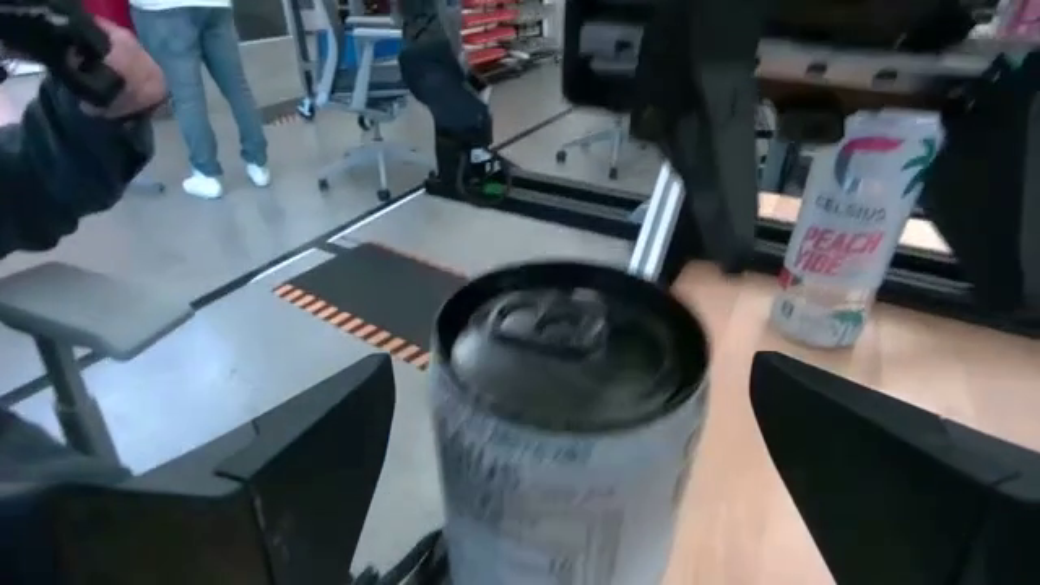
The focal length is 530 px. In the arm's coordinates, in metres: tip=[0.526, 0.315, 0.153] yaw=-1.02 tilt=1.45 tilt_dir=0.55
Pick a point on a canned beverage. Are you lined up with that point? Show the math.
Canned beverage: pixel (865, 184)
Going straight down, the gripper lands at: (569, 381)
Error right in the image ~ 0.180 m
Error up in the image ~ 0.195 m
Image right, in the arm's axes = (cos(yaw), sin(yaw)) = (cos(-1.02), sin(-1.02)) = (0.523, -0.852)
Image up, in the arm's axes = (-sin(yaw), cos(yaw)) = (0.852, 0.523)
Move = error right * image right + error up * image up = 0.180 * (0.523, -0.852) + 0.195 * (0.852, 0.523) = (0.260, -0.051) m
Goal = tip + move = (0.526, 0.315) + (0.260, -0.051) = (0.786, 0.264) m
Length of the move = sqrt(0.260**2 + (-0.051)**2) = 0.265 m
Lined up (within 0.02 m)? 0.265 >= 0.02, so no
